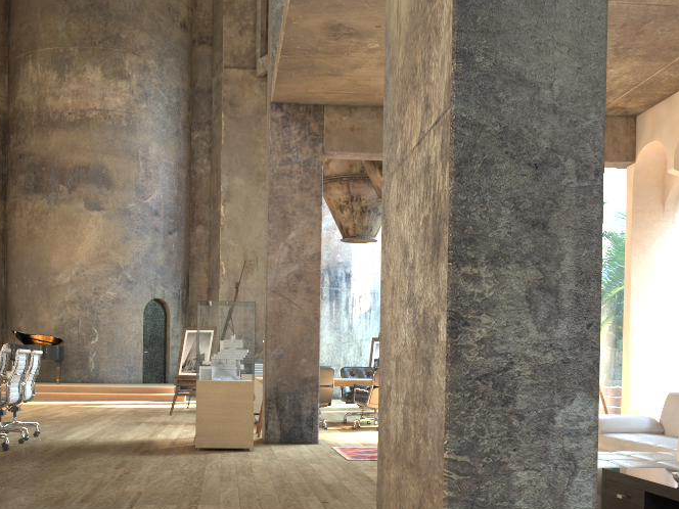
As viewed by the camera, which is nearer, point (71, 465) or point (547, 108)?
point (547, 108)

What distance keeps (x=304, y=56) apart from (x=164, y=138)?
16.2 meters

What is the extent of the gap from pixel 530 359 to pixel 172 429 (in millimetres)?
9851

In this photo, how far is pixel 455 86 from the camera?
2.62m

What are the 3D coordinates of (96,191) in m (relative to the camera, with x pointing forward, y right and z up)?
(23.37, -6.27, 1.61)

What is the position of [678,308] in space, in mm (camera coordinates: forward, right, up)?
(30327, 11185, -1821)

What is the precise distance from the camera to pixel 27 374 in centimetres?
1024

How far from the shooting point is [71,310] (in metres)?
22.9

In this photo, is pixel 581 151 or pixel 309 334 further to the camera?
pixel 309 334

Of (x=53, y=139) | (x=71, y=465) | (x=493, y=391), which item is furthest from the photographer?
(x=53, y=139)

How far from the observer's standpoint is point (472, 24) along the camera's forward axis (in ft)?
8.68

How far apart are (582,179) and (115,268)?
71.0ft

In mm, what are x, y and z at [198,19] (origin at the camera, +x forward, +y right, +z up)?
(26242, -3973, 6512)

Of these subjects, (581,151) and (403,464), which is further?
(403,464)

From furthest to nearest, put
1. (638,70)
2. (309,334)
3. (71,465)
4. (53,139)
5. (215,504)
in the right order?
1. (53,139)
2. (309,334)
3. (638,70)
4. (71,465)
5. (215,504)

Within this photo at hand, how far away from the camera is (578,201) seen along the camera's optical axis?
8.61ft

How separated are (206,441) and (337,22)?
4188mm

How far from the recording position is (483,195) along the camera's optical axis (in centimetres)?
259

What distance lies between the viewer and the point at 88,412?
15469mm

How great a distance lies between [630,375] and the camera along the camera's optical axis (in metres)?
10.6

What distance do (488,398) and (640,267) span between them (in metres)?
8.85

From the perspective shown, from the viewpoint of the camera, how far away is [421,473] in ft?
9.07

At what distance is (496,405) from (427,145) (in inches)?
33.8
